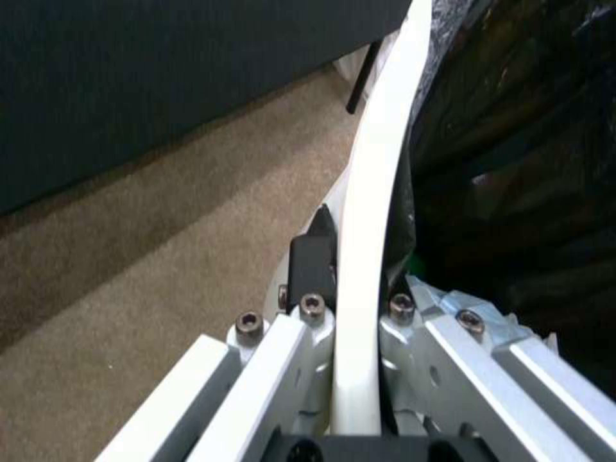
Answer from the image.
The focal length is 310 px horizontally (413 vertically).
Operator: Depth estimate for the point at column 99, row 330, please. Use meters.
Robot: about 0.438 m
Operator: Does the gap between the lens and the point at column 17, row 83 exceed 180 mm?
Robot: yes
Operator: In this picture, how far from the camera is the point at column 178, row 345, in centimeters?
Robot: about 46.2 cm
